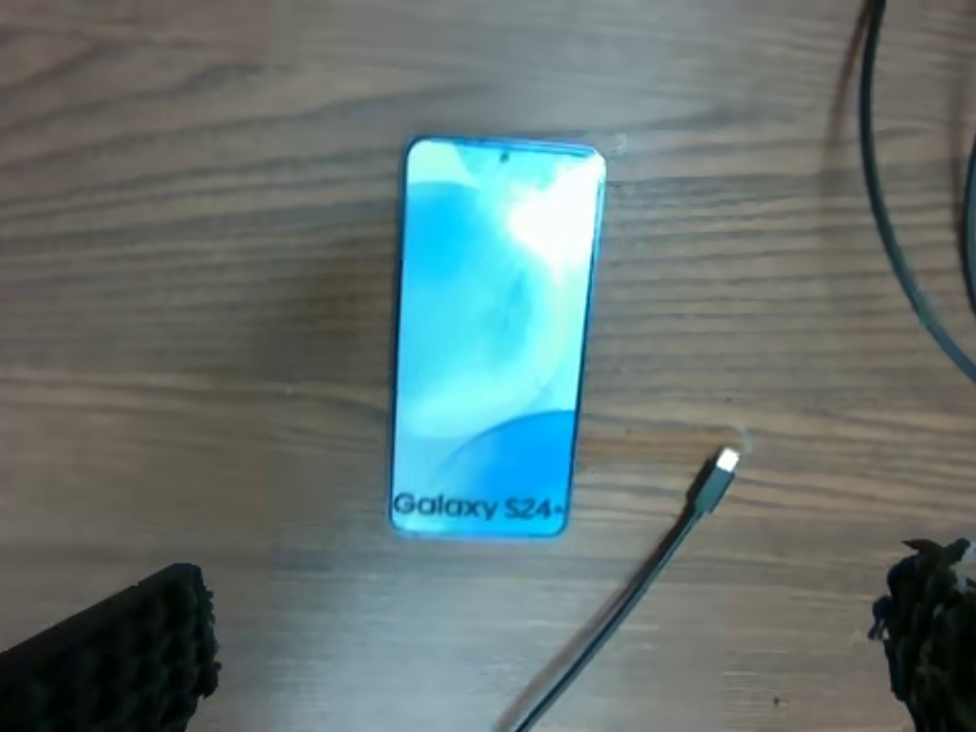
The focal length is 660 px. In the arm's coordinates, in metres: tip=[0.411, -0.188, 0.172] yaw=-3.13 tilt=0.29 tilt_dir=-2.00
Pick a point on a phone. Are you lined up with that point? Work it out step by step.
Phone: pixel (503, 196)
Going straight down, the gripper lands at: (473, 370)
Offset right in the picture ≈ 0.012 m
Offset up in the picture ≈ 0.067 m
Picture right, in the arm's axes = (cos(yaw), sin(yaw)) = (cos(-3.13), sin(-3.13)) = (-1.000, -0.012)
Picture up, in the arm's axes = (-sin(yaw), cos(yaw)) = (0.012, -1.000)
Move = offset right × picture right + offset up × picture up = 0.012 × (-1.000, -0.012) + 0.067 × (0.012, -1.000) = (-0.011, -0.067) m
New position = tip + move = (0.411, -0.188) + (-0.011, -0.067) = (0.400, -0.255) m
Distance to move = √((-0.011)² + (-0.067)²) = 0.068 m
Lined up (within 0.02 m)? 0.068 ≥ 0.02, so no
